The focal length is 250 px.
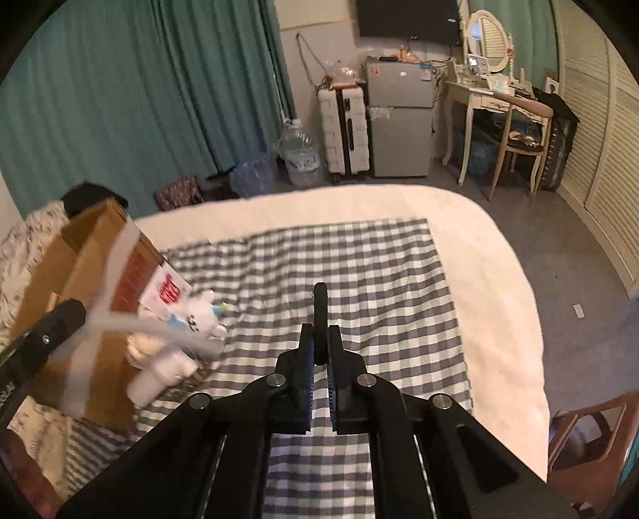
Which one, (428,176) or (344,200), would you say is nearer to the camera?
(344,200)

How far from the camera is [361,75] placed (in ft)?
3.72

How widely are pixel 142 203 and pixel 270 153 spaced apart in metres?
1.02

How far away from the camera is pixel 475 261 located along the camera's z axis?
262 millimetres

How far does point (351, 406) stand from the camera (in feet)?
0.23

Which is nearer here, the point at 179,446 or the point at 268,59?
the point at 179,446

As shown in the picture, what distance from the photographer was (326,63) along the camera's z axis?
128.5cm

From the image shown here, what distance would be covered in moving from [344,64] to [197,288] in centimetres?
171.4

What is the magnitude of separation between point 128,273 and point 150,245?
0.229 ft

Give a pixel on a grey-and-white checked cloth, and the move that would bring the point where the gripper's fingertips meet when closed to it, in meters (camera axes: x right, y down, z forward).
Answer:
(360, 272), offset (0.046, -0.032, 0.155)

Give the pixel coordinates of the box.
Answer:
(92, 248)

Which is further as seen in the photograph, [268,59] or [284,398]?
[268,59]

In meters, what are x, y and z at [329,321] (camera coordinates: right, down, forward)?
(0.011, 0.055, 0.250)

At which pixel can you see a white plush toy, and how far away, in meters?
(200,315), 0.241 meters

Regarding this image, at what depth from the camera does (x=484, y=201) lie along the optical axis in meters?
1.29

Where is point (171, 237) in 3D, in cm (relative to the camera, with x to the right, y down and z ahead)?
(-27.3, -5.7, 39.5)

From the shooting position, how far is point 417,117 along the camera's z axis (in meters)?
1.21

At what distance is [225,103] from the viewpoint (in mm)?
1560

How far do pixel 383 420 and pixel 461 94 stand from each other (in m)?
1.75

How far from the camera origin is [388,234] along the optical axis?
306 mm
